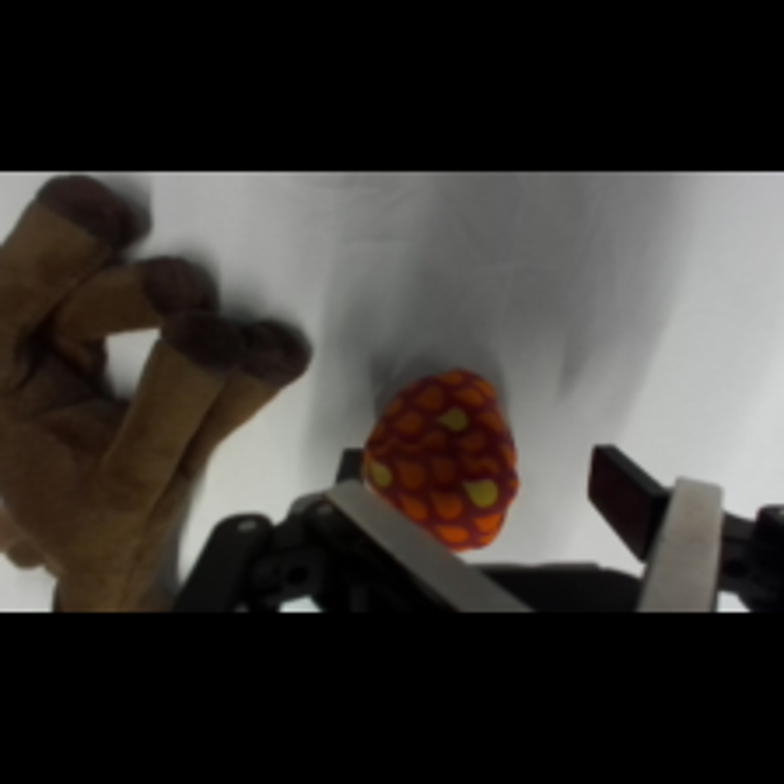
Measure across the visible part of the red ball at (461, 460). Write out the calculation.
Actual size ≈ 6.0 cm
Opposite edges: (391, 406), (513, 500)
Size in pixels = √((513 - 391)² + (500 - 406)²) = 154 px
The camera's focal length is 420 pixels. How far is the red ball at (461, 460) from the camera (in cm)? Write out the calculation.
Distance = focal length × actual size / size in pixels = 420 × 6.0 / 154 = 16.4 cm
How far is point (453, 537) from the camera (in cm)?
16.0
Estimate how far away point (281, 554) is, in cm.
9.8
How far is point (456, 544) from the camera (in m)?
0.162
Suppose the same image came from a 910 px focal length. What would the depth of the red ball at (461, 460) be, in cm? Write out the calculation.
Distance = focal length × actual size / size in pixels = 910 × 6.0 / 154 = 35.5 cm
